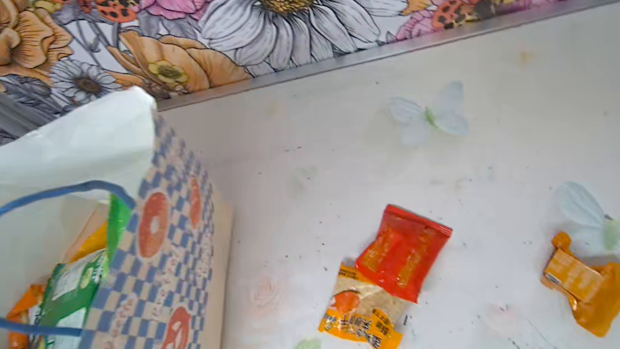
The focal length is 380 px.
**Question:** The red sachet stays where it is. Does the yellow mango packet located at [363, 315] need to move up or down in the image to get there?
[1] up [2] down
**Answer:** 1

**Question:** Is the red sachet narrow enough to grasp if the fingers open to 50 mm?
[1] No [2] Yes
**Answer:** 1

